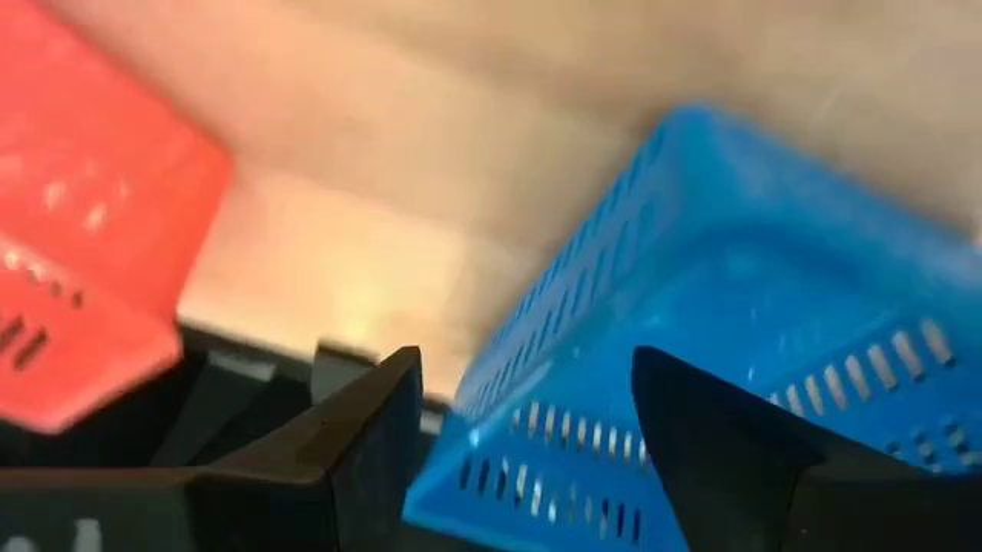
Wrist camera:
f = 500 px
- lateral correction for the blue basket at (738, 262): Right
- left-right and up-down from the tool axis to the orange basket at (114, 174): Left 3.5 inches, then up 1.6 inches
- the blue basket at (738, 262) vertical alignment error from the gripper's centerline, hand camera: Up 0.6 inches
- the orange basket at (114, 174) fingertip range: 3.9 inches
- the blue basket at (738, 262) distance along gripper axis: 0.9 inches
